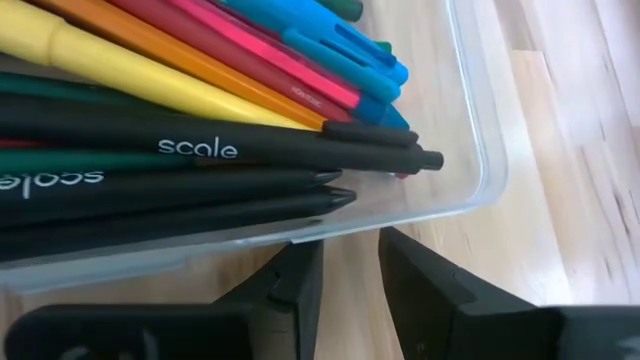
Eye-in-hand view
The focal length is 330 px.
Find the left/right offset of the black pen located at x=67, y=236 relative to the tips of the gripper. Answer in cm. left by 6.9 centimeters
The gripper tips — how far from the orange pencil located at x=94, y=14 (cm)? ~9.4 centimeters
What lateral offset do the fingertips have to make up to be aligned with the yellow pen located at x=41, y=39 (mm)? left by 74 millimeters
